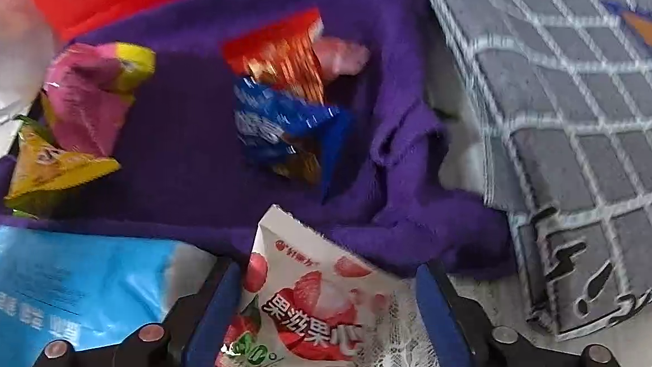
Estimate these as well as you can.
dist the lychee jelly packet at (301, 328) to the purple cloth at (186, 183): 5 inches
depth reading for the purple cloth at (186, 183): 8 inches
